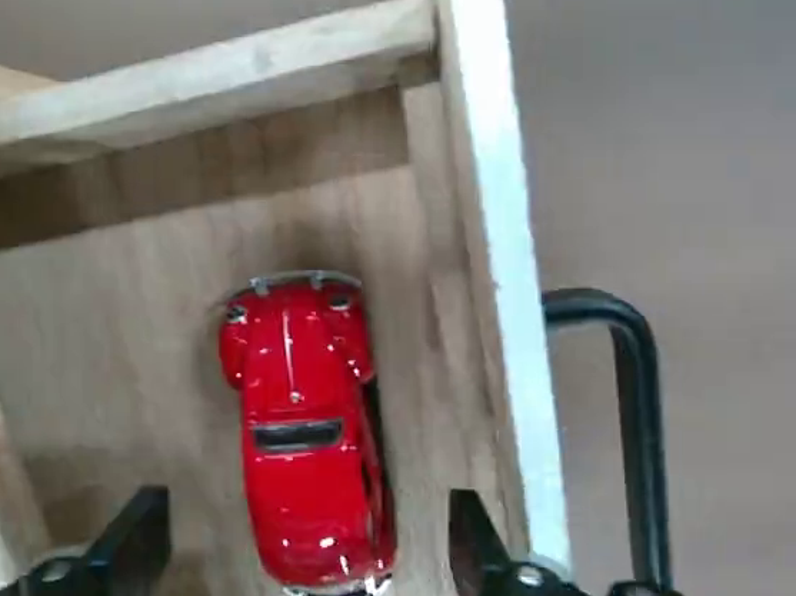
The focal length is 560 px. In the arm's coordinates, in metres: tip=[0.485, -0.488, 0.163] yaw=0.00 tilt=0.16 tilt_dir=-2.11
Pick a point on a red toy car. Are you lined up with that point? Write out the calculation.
Red toy car: at (303, 438)
Going straight down, the gripper lands at: (311, 503)
Offset right in the picture ≈ -0.002 m
Offset up in the picture ≈ 0.019 m
Picture right, in the arm's axes = (cos(yaw), sin(yaw)) = (cos(0.00), sin(0.00)) = (1.000, 0.000)
Picture up, in the arm's axes = (-sin(yaw), cos(yaw)) = (0.000, 1.000)
Move = offset right × picture right + offset up × picture up = -0.002 × (1.000, 0.000) + 0.019 × (0.000, 1.000) = (-0.002, 0.019) m
Goal = tip + move = (0.485, -0.488) + (-0.002, 0.019) = (0.483, -0.469) m
Length of the move = √((-0.002)² + 0.019²) = 0.019 m
Lined up (within 0.02 m)? 0.019 < 0.02, so yes
